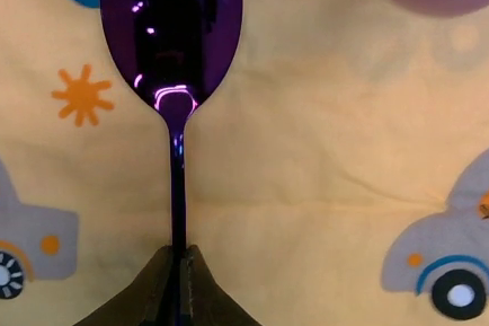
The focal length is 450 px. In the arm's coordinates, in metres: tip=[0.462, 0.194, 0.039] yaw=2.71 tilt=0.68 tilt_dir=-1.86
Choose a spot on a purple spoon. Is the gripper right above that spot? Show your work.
Purple spoon: pixel (172, 15)
Spot straight below the gripper: (180, 253)
Offset right in the picture ≈ 0.001 m
Offset up in the picture ≈ 0.073 m
Picture right, in the arm's axes = (cos(yaw), sin(yaw)) = (cos(2.71), sin(2.71)) = (-0.908, 0.418)
Picture up, in the arm's axes = (-sin(yaw), cos(yaw)) = (-0.418, -0.908)
Move = offset right × picture right + offset up × picture up = 0.001 × (-0.908, 0.418) + 0.073 × (-0.418, -0.908) = (-0.031, -0.066) m
New position = tip + move = (0.462, 0.194) + (-0.031, -0.066) = (0.431, 0.128) m
Distance to move = √((-0.031)² + (-0.066)²) = 0.073 m
Lined up (within 0.02 m)? 0.073 ≥ 0.02, so no
